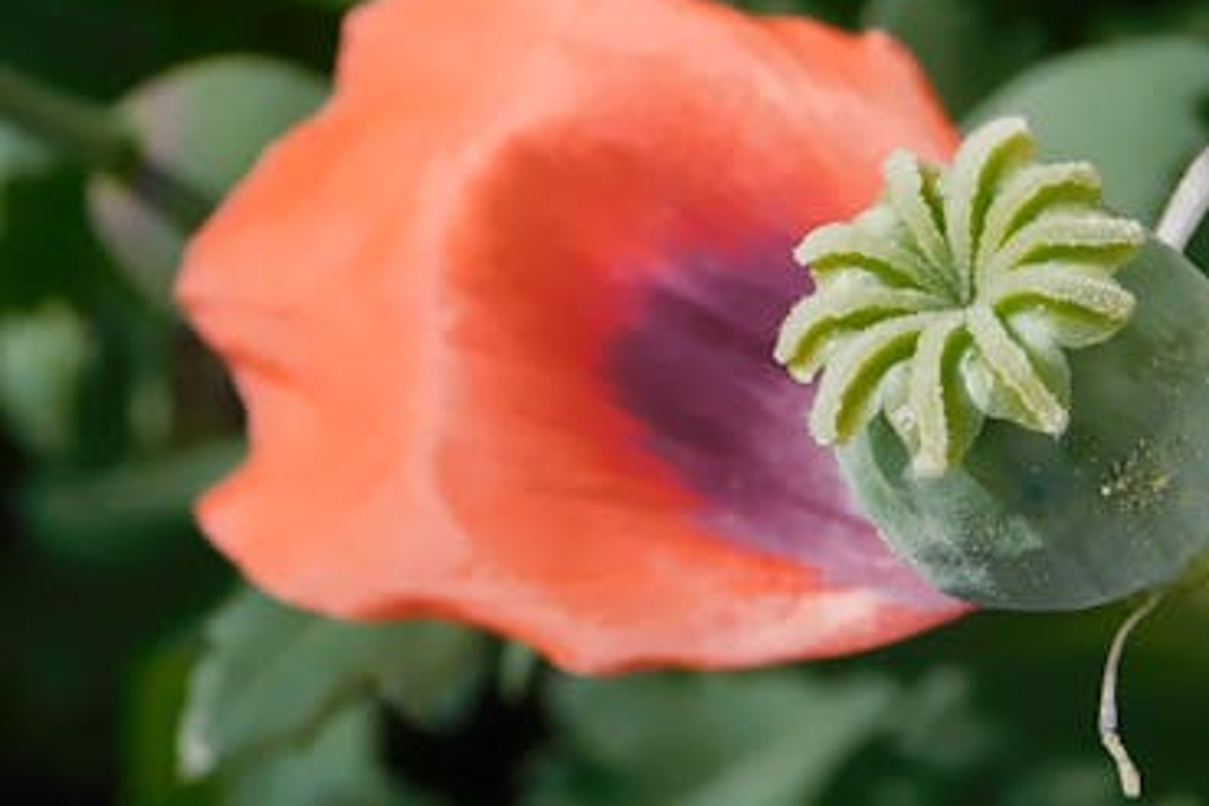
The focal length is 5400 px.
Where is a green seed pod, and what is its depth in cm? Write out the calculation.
Position in the image: (1020, 381)
Endpoints: (876, 211), (1184, 565)
Apparent span = √((1184 - 876)² + (565 - 211)²) = 469 px
True span ≈ 2.6 cm
Depth = focal length · true span / apparent span = 5400 · 2.6 / 469 = 29.9 cm
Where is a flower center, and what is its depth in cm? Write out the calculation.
Position in the image: (958, 296)
Endpoints: (810, 414), (1099, 191)
Apparent span = √((1099 - 810)² + (414 - 191)²) = 365 px
True span ≈ 2.0 cm
Depth = focal length · true span / apparent span = 5400 · 2.0 / 365 = 29.6 cm
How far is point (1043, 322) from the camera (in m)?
0.292
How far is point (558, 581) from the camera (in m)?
0.344
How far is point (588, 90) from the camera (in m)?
0.365
